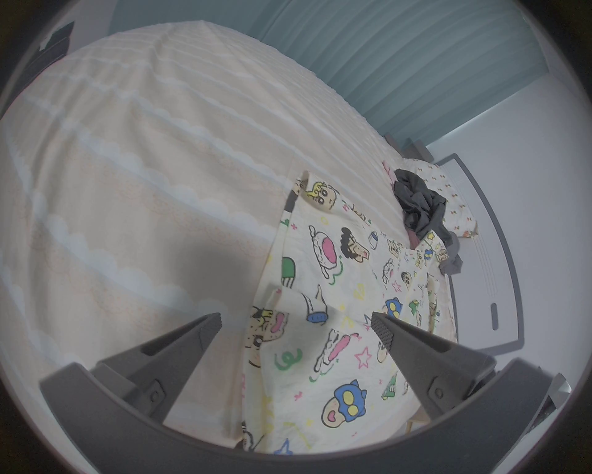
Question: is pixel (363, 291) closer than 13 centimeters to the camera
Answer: No

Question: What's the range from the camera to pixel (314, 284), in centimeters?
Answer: 14.6 centimeters

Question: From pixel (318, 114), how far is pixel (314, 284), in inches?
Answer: 17.2 inches

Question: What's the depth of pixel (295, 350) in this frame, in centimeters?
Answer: 9.9 centimeters

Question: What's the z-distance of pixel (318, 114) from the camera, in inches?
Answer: 14.3 inches

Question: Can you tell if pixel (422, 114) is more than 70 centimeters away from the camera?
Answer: Yes

